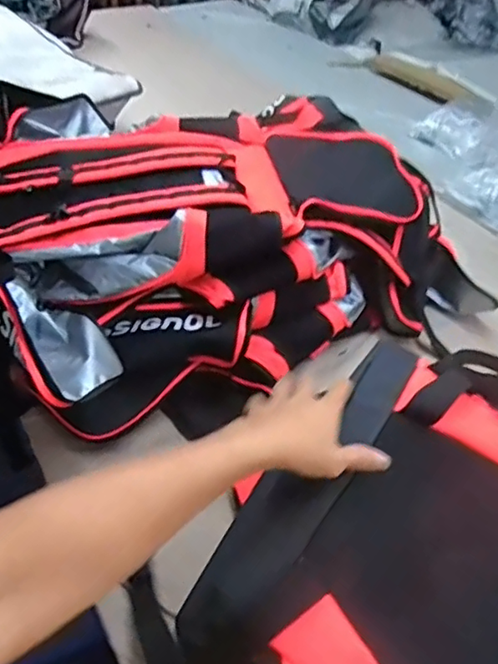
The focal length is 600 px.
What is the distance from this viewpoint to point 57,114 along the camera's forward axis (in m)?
1.199

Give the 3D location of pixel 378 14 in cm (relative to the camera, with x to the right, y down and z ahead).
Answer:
(50.7, -123.1, 241.1)

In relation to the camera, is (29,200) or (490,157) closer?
(29,200)

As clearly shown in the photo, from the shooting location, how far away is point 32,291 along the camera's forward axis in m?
0.926

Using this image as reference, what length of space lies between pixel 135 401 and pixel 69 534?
0.551 meters

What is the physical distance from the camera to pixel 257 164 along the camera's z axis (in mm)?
1107

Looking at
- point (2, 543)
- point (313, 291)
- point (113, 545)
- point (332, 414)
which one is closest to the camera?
point (2, 543)

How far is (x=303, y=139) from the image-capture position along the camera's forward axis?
1.188 meters

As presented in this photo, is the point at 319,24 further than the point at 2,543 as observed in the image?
Yes

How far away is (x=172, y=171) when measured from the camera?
105.6 cm

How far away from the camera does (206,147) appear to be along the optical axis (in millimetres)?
1117

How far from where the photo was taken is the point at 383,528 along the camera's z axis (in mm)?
597

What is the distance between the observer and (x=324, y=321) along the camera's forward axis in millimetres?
1028

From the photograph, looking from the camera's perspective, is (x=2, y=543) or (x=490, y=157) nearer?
(x=2, y=543)

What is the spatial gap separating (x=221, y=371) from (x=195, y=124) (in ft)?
1.738

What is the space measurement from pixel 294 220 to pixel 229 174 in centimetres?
21.4

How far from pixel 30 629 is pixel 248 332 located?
62.0cm

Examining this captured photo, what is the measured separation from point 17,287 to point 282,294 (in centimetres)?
40.4

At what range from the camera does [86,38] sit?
2285 millimetres

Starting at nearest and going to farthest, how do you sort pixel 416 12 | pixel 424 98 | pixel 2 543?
pixel 2 543
pixel 424 98
pixel 416 12

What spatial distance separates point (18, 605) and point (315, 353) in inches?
28.83

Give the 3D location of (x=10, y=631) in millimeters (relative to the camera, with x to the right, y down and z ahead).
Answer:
(-141, 177, 347)

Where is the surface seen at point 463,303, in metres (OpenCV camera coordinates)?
(0.409, -0.053, 1.143)
